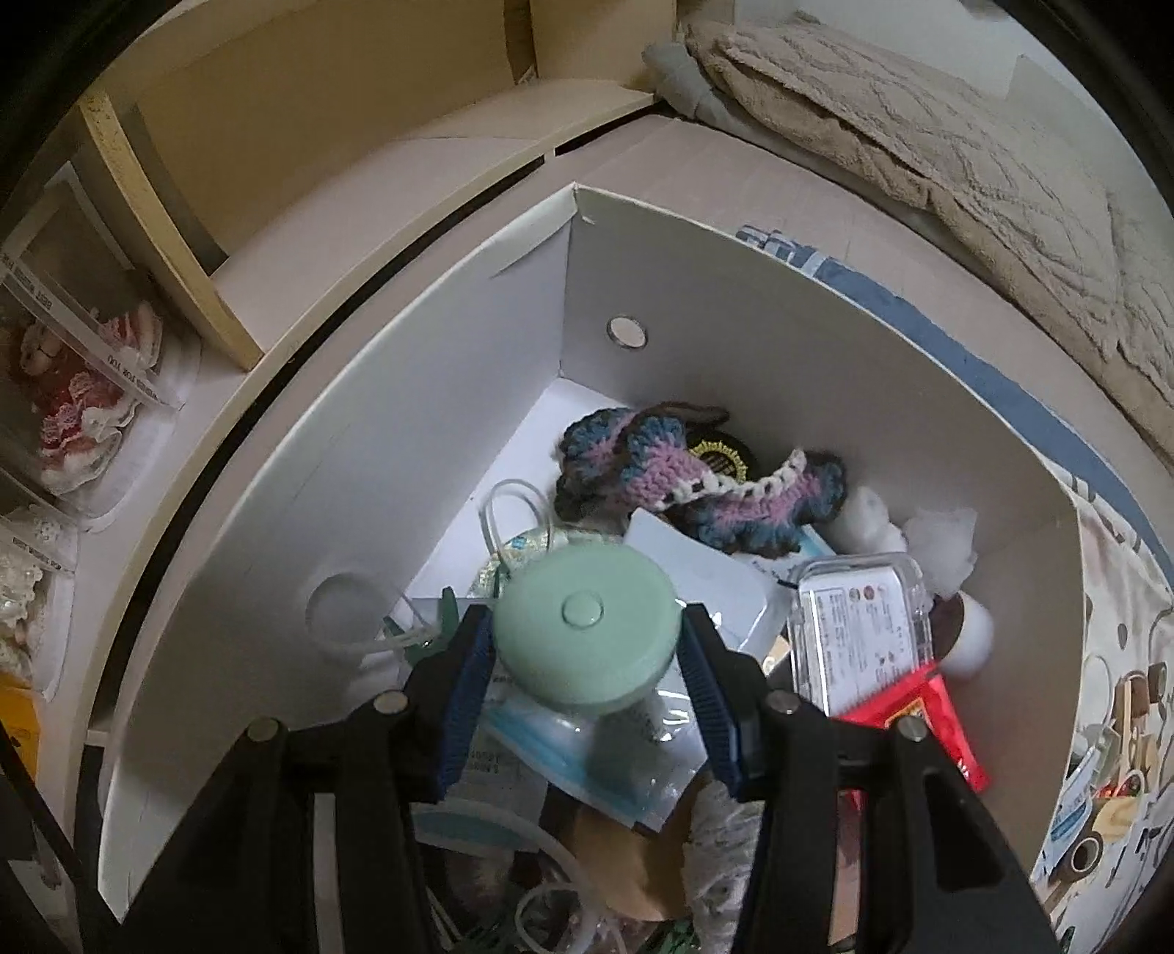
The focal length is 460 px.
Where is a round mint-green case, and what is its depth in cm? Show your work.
Location: (583, 639)
Opposite edges: (497, 654), (678, 602)
Span in pixels = √((678 − 497)² + (654 − 602)²) = 188 px
Actual span ≈ 4.5 cm
Depth = focal length × actual span / span in pixels = 460 × 4.5 / 188 = 11.0 cm
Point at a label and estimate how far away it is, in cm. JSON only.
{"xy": [858, 632], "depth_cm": 14.9}
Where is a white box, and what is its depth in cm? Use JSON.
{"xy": [734, 309], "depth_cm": 16.1}
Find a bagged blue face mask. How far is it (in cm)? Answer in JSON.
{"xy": [558, 742], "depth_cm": 12.9}
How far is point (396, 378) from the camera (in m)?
0.115
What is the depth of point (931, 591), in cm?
16.2
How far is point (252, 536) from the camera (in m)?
0.086
